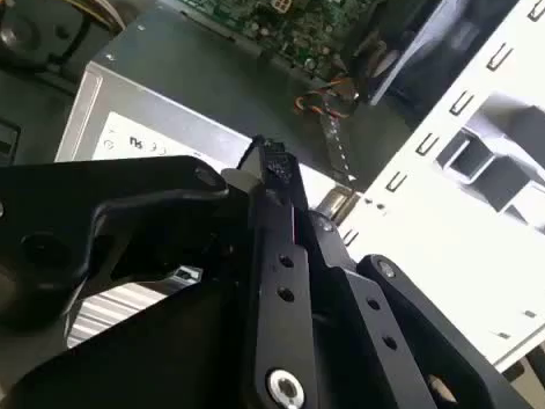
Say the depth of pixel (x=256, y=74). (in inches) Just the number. 12.0
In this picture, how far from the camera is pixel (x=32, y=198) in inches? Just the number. 3.0
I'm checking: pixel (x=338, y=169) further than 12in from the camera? no
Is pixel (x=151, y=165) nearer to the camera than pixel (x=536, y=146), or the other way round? pixel (x=151, y=165)
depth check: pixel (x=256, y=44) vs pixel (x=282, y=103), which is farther pixel (x=256, y=44)
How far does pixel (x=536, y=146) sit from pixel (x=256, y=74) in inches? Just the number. 8.8
